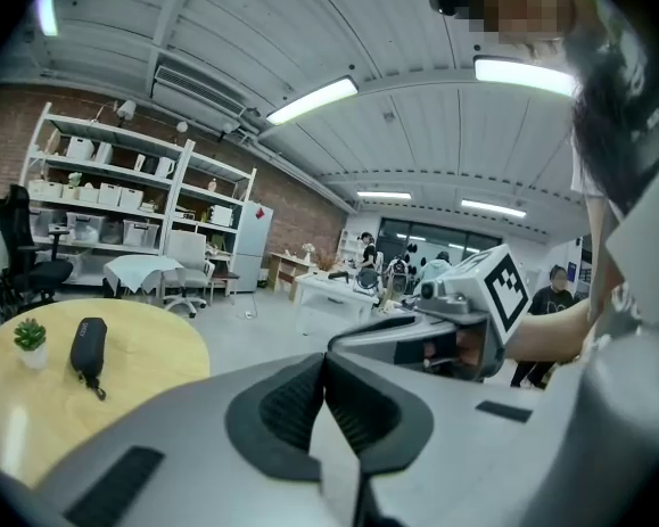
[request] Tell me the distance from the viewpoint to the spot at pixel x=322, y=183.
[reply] About 3921 mm
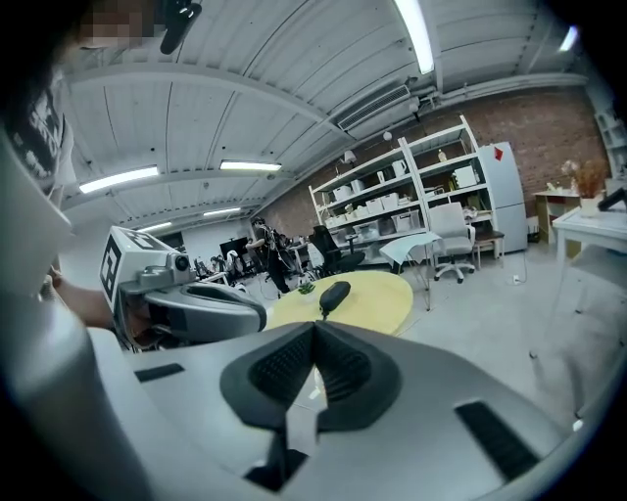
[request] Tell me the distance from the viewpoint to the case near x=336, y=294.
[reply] About 506 mm
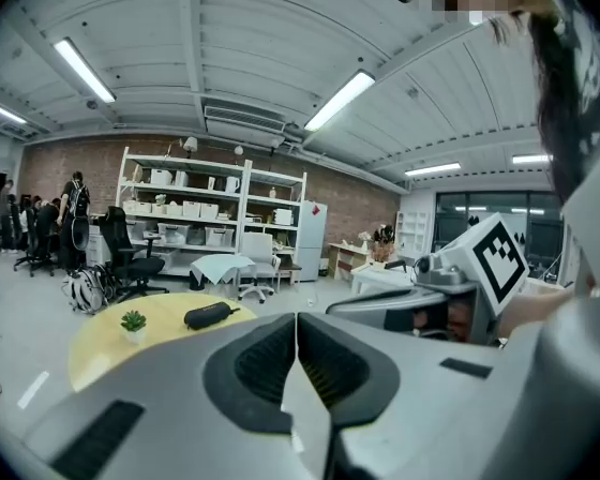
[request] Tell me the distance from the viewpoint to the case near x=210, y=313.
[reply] About 445 mm
